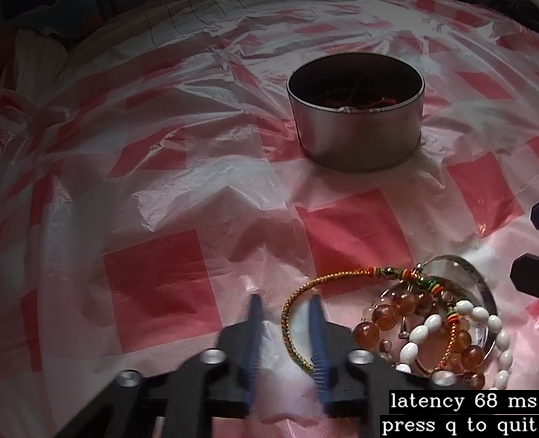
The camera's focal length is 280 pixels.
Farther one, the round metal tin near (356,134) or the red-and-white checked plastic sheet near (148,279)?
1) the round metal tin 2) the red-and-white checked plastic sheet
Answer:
1
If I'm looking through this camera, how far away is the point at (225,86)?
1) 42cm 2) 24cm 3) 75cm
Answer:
2
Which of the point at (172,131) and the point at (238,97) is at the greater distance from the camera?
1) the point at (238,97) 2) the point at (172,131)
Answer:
1
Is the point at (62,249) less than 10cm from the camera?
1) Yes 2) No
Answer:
2
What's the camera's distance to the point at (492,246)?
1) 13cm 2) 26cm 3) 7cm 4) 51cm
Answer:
1
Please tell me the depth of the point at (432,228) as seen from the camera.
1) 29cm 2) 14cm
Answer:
2
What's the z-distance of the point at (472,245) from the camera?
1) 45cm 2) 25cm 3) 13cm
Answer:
3
